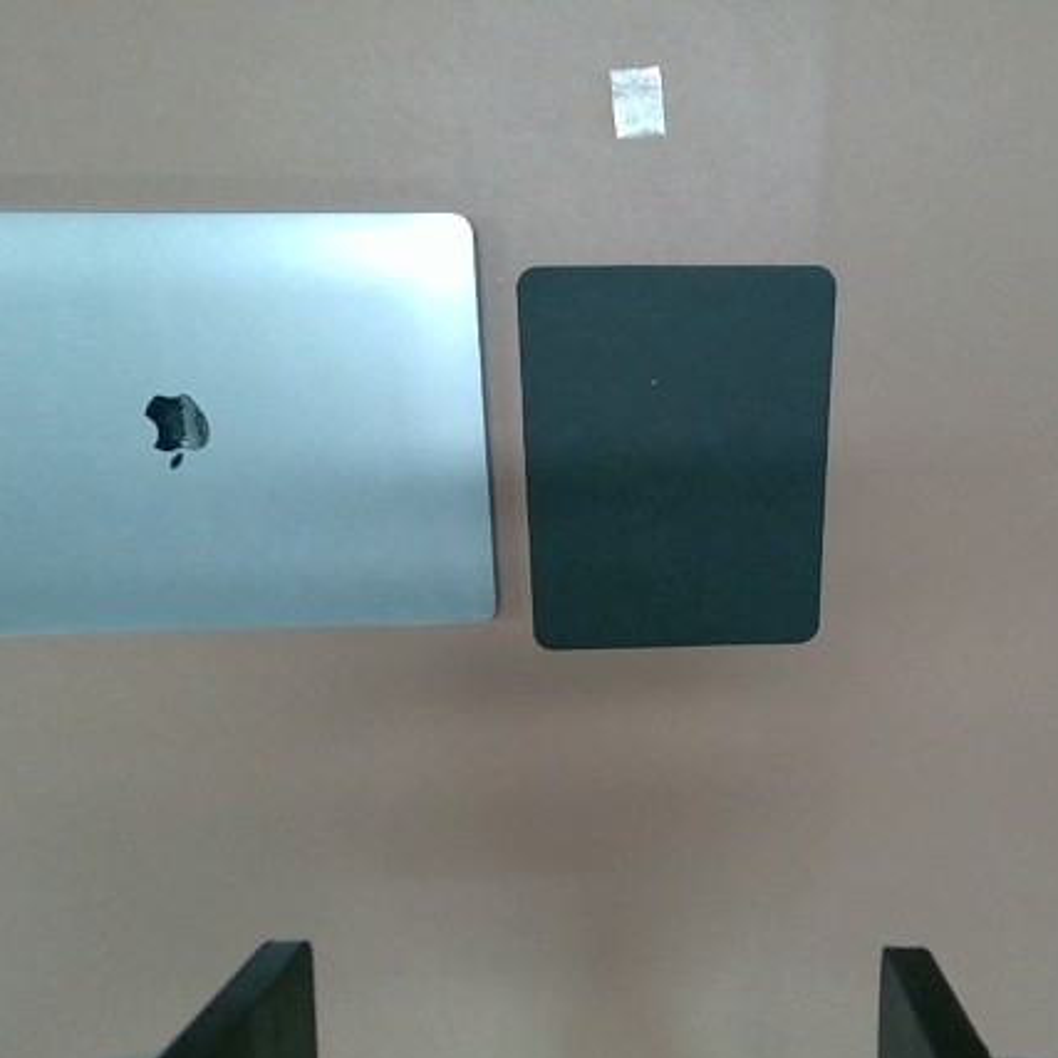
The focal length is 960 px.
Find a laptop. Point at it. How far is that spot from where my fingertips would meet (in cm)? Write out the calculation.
Where the fingertips would meet: pixel (599, 968), depth ≈ 16.4 cm
Laptop: pixel (152, 422), depth ≈ 48.6 cm
Forward = object depth − fingertip depth = 48.6 − 16.4 = 32.2 cm
Right of the fingertips ≈ -24.8 cm
Down from the fingertips ≈ -15.5 cm
Total distance = √(forward² + right² + down²) = √(32.2² + (-24.8)² + (-15.5)²) = 43.5 cm
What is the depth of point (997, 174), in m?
0.480
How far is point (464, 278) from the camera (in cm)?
47.3
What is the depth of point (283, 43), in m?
0.440
